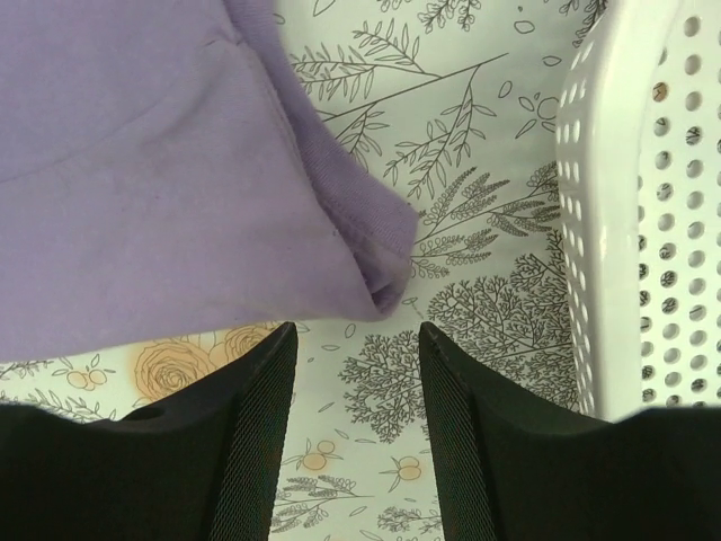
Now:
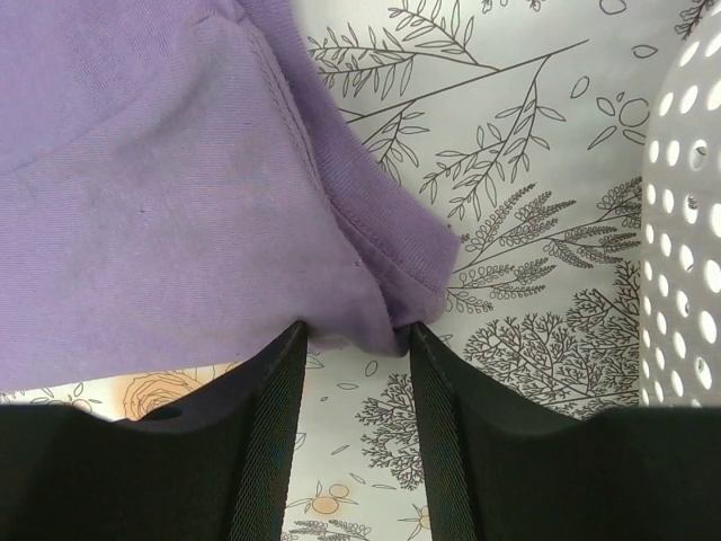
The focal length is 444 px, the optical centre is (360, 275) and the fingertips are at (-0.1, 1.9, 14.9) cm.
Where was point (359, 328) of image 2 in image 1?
[339, 295]
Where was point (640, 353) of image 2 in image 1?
[571, 309]
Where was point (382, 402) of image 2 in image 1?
[360, 361]
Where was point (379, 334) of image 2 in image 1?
[357, 300]
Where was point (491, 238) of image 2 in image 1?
[444, 213]
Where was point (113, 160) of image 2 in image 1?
[135, 155]
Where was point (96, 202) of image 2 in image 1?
[120, 190]
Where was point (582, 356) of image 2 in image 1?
[526, 313]
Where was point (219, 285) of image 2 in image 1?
[219, 259]
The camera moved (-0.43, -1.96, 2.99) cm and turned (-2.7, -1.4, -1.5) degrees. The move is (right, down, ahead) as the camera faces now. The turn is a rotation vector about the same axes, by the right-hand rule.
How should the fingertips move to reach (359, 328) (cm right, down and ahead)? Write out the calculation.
In image 1: (339, 295)
Lens distortion: small
With the camera's turn undone = (339, 295) rotated by (2.7, 1.4, 1.5) degrees = (350, 274)
Shift in y = 274 - 328 = -54 px
Pixels from centre = 274 - 275 = -1 px
Depth = (focal length × move down - pixels from centre × move ahead) / shift = (444 × (-1.96) - (-1) × 2.99) / (-54) = (-870.24 - (-2.99)) / (-54) = -867.25 / (-54) = 16.1 cm
Right of the camera = (x - centre x) × depth / focal length = (359 - 360) × 16.1 / 444 = 0.0 cm
Down from the camera = (y - centre y) × depth / focal length = (328 - 275) × 16.1 / 444 = 1.9 cm
From the fingertips = (right, down, depth) - fingertips = (0.0, 1.9, 16.1) - (-0.1, 1.9, 14.9) = (0.1, 0.0, 1.2) cm
Would the fingertips close on that exact spot? maybe
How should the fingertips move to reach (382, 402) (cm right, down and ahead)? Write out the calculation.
In image 1: (360, 361)
Lens distortion: small
With the camera's turn undone = (360, 361) rotated by (2.7, 1.4, 1.5) degrees = (369, 340)
Shift in y = 340 - 402 = -62 px
Pixels from centre = 340 - 275 = 65 px
Depth = (focal length × move down - pixels from centre × move ahead) / shift = (444 × (-1.96) - 65 × 2.99) / (-62) = (-870.24 - 194.35) / (-62) = -1064.59 / (-62) = 17.2 cm
Right of the camera = (x - centre x) × depth / focal length = (382 - 360) × 17.2 / 444 = 0.9 cm
Down from the camera = (y - centre y) × depth / focal length = (402 - 275) × 17.2 / 444 = 4.9 cm
From the fingertips = (right, down, depth) - fingertips = (0.9, 4.9, 17.2) - (-0.1, 1.9, 14.9) = (1.0, 3.0, 2.3) cm
Would the fingertips close on that exact spot? no
